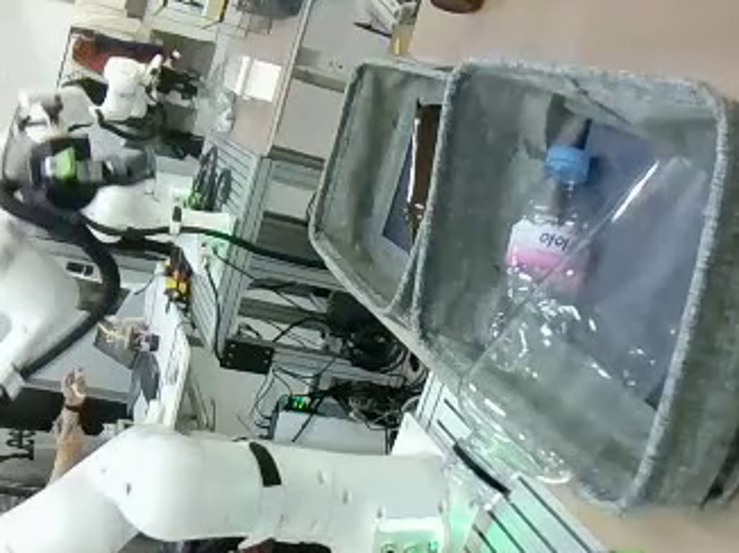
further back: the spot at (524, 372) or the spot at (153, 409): the spot at (153, 409)
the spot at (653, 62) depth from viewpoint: 55.8 centimeters
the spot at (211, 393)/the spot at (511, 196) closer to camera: the spot at (511, 196)
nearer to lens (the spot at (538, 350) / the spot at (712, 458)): the spot at (712, 458)
